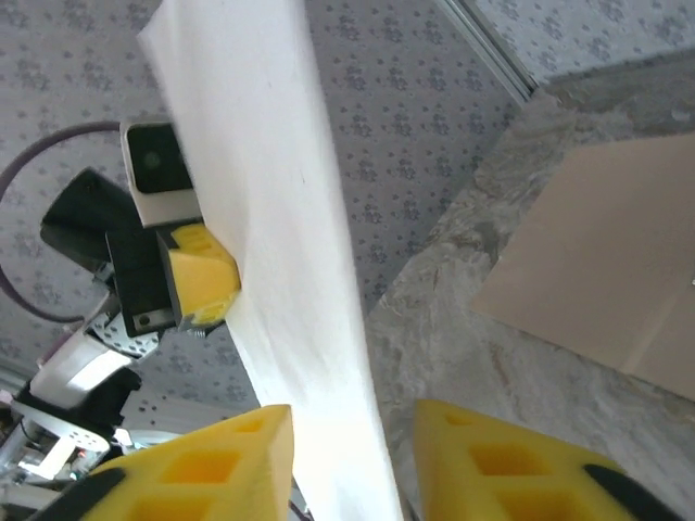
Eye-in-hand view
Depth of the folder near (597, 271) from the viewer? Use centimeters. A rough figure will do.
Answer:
50 cm
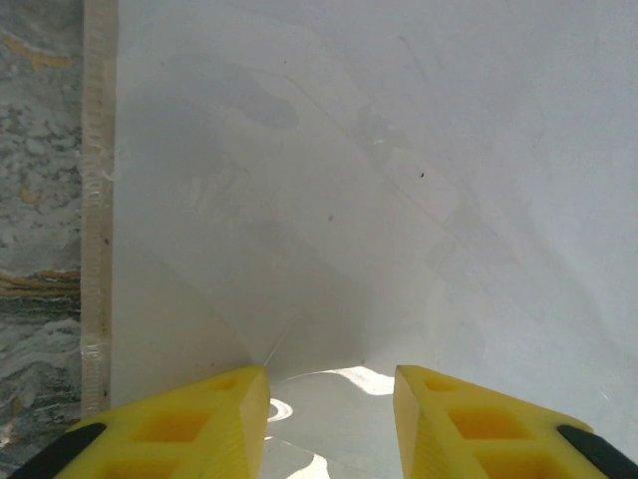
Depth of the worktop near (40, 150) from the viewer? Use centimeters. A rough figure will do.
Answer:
7 cm
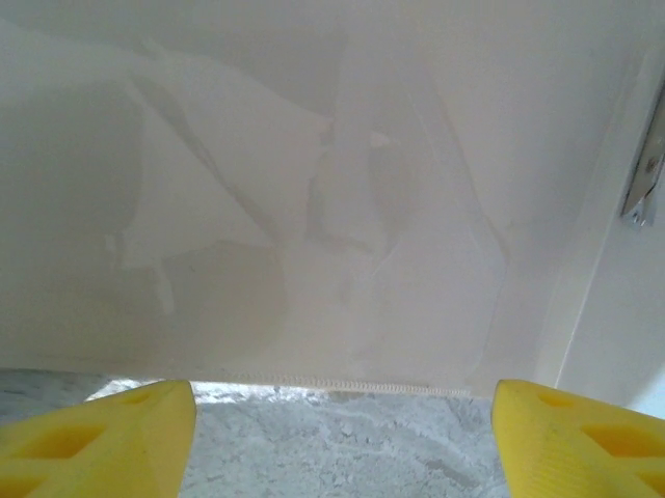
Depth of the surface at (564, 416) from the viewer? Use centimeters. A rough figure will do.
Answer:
7 cm
